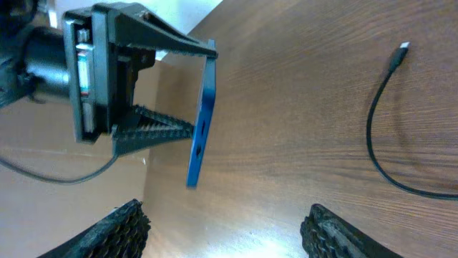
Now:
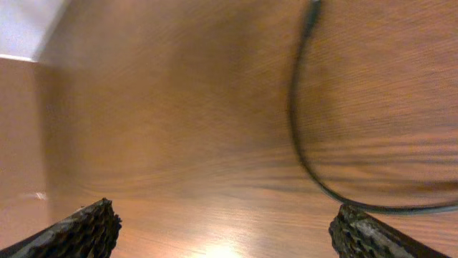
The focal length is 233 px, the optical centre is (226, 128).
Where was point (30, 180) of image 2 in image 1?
hidden
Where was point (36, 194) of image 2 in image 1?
[142, 159]
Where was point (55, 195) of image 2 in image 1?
[155, 162]
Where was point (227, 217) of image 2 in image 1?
[301, 193]
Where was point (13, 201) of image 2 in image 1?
[128, 159]
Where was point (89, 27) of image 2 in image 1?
[218, 43]
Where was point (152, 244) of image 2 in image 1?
[232, 207]
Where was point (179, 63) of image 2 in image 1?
[287, 77]
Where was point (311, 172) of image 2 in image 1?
[378, 166]
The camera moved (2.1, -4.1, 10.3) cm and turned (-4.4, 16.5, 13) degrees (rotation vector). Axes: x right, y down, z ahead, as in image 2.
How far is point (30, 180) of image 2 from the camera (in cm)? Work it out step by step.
Same point in image 1: hidden, so can't triangulate
Estimated depth: about 67.8 cm
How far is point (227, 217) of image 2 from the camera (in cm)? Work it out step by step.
Same point in image 1: (301, 193)
Lens distortion: small
Without the rotation = (301, 193) rotated by (4.4, -16.5, -13) degrees = (241, 161)
Shift in y = 161 - 217 = -56 px
Pixels from centre = 161 - 128 = 33 px
Depth = (focal length * move down - pixels from centre * move ahead) / shift = (233 * (-4.1) - 33 * 10.3) / (-56) = (-955.3 - 339.9) / (-56) = -1295.2 / (-56) = 23.1 cm
